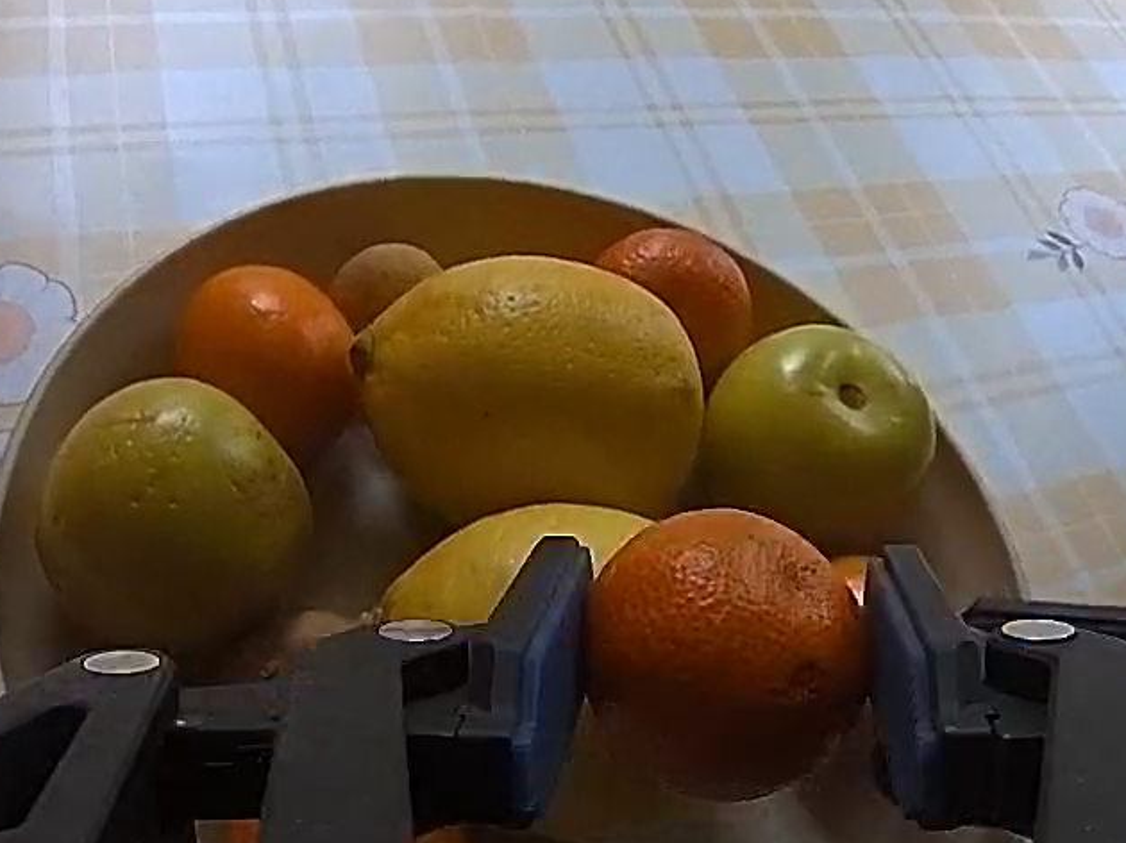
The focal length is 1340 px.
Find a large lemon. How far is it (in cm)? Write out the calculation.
Location: (522, 383)
Edge pixels: (360, 396), (701, 380)
Size in the image = sqrt((701 - 360)^2 + (396 - 380)^2) = 341 px
Real size: about 6.1 cm
Depth = focal length * real size / size in the image = 1340 * 6.1 / 341 = 24.0 cm
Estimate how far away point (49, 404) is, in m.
0.217
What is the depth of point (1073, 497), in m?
0.324
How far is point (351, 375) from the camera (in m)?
0.241
